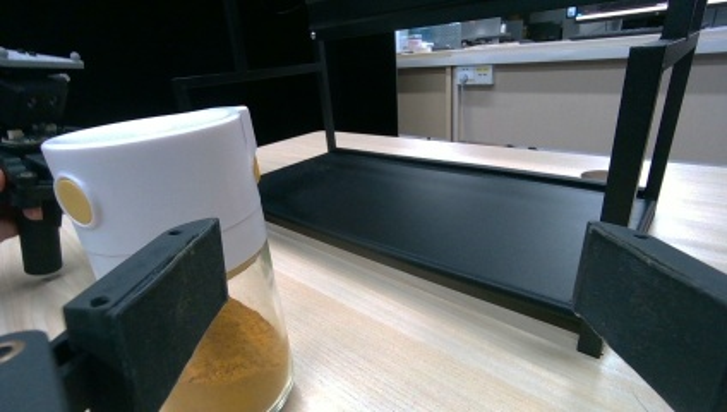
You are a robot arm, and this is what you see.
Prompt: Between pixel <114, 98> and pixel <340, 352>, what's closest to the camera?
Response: pixel <340, 352>

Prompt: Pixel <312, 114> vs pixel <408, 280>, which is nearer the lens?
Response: pixel <408, 280>

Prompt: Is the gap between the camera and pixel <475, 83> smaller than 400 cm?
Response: yes

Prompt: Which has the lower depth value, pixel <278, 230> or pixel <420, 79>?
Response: pixel <278, 230>

